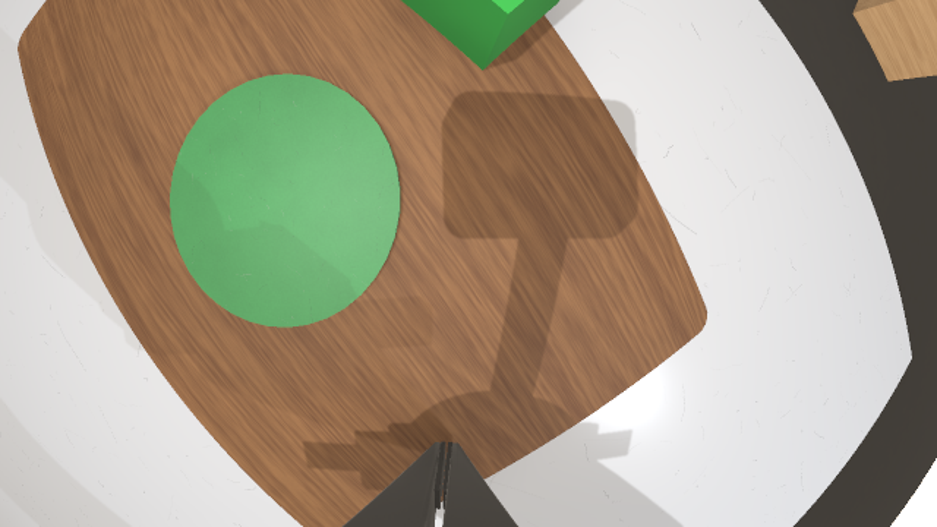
Is the coaster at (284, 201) on the left or right of the gripper as seen in the photo?
(A) left
(B) right
A
How far is point (710, 56) from the end effector fingertips?
(A) 58.8 cm
(B) 20.3 cm
(C) 34.6 cm
(D) 11.9 cm
B
Under 30 cm from my fingertips to point (738, 458)?
(A) Yes
(B) No
A
how far is point (832, 132) in front of gripper along the direction its pointing
1.7 cm
Relative to the gripper, how far over to the left or right is point (832, 132)?
(A) left: 20.6 cm
(B) right: 20.6 cm
B
